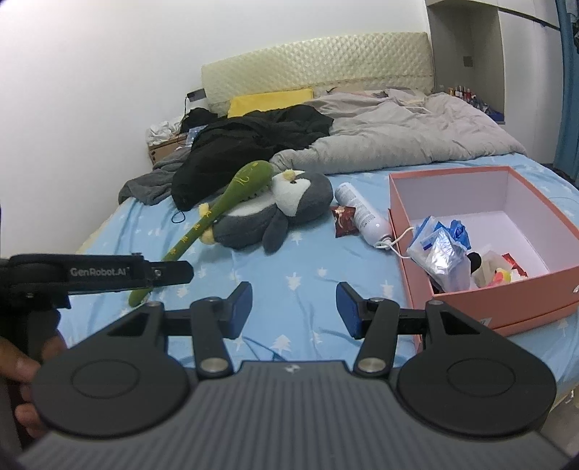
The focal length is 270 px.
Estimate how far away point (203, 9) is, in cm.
156.6
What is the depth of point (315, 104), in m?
1.153
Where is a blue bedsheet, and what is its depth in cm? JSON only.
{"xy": [294, 322], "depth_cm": 39.8}
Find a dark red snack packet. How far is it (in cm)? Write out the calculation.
Pixel: (342, 213)
Edges: (342, 206), (347, 234)
Span in pixels = √((347 − 342)² + (234 − 206)²) = 28 px
True span ≈ 6.1 cm
Distance from the camera = focal length × true span ÷ span in pixels = 270 × 6.1 ÷ 28 = 58.8 cm
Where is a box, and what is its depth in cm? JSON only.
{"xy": [505, 216], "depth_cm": 48.1}
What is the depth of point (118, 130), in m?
1.511
